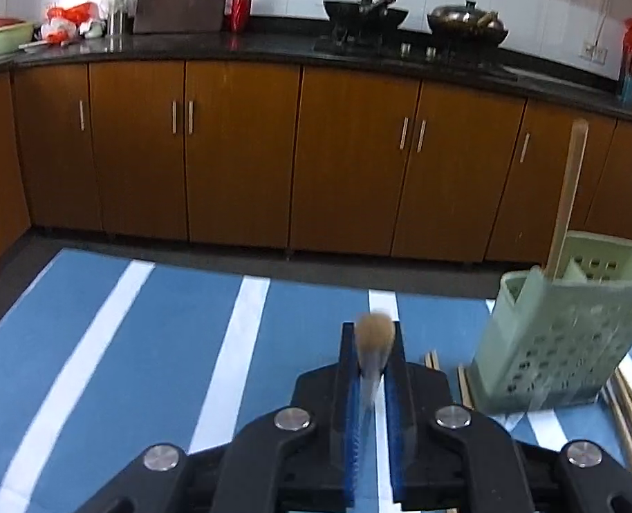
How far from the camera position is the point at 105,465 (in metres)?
0.247

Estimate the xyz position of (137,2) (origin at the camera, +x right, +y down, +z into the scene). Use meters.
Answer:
(-0.836, -1.101, 1.528)

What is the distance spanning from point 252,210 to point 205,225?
19.4cm

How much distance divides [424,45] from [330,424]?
1.690 m

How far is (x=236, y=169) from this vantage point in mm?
1421

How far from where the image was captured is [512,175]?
1.395m

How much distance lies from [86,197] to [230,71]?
0.769 metres

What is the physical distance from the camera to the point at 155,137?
1.356 meters

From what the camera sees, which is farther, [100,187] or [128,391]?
[100,187]

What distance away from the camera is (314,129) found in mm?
1339

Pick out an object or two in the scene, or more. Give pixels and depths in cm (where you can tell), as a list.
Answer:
- wooden chopstick (375, 335)
- green perforated utensil holder (563, 335): 26.4 cm

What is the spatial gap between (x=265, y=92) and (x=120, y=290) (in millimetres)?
1026

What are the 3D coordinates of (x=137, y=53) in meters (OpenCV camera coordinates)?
(-0.610, -0.653, 1.204)

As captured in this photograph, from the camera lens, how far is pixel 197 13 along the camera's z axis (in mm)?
1567

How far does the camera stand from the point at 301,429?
0.074m

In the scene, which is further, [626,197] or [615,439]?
[626,197]

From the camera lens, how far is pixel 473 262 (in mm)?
1655

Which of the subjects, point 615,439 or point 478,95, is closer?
point 615,439
